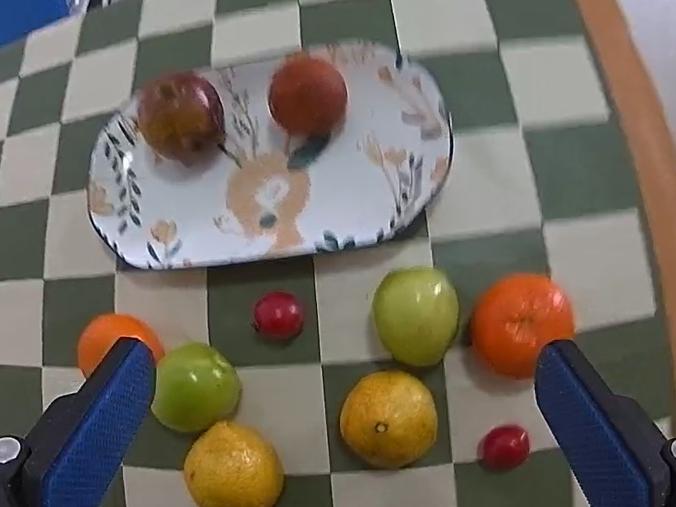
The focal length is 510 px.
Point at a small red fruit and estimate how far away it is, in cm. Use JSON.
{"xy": [279, 313], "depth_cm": 31.6}
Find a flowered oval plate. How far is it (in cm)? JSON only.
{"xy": [347, 211], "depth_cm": 34.6}
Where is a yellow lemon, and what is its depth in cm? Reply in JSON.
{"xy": [232, 469], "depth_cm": 26.5}
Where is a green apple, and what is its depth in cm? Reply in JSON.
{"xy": [200, 389], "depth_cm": 28.7}
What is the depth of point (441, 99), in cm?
34.0
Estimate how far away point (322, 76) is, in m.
0.332
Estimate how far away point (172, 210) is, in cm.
36.9
